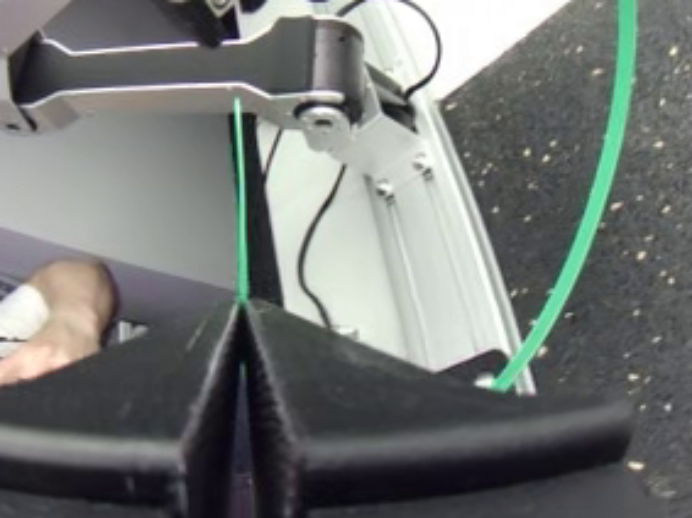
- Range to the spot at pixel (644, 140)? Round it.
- 13 in from the camera.
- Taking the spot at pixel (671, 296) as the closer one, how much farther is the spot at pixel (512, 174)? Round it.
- 4 in farther.
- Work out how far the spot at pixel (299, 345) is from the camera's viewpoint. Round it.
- Around 3 in.
